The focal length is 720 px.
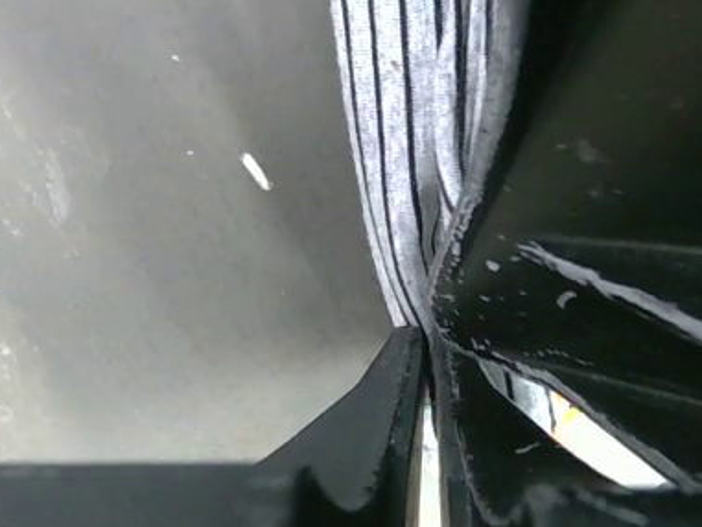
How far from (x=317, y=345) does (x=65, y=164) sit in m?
0.058

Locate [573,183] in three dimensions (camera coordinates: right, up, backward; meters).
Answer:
(0.024, 0.009, -0.074)

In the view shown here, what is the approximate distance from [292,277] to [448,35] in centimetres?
5.6

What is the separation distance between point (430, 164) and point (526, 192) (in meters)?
0.051

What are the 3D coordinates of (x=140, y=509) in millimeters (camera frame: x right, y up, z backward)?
(-10, -11, -35)

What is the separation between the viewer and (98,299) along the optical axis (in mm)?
138

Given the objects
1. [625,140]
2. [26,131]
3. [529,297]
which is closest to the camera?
[625,140]

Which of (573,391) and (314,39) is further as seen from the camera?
(314,39)

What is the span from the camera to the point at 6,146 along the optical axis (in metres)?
0.130

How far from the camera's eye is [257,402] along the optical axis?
14.9cm

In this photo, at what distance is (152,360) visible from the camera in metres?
0.143

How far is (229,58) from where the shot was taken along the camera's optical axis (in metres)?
0.135

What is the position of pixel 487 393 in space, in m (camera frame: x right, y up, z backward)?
(0.020, -0.019, -0.104)

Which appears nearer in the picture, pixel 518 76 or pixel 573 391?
pixel 518 76

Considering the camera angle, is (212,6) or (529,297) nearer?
(529,297)

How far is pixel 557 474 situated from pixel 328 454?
53 millimetres

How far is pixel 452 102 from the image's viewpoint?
129mm

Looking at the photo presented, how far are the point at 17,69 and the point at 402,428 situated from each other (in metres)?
0.090

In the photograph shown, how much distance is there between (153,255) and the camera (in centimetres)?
13.9

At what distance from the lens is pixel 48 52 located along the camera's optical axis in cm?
12.8

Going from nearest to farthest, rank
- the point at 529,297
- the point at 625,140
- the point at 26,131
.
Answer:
1. the point at 625,140
2. the point at 529,297
3. the point at 26,131

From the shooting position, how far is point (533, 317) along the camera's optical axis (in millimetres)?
100

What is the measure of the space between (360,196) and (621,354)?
0.071 m
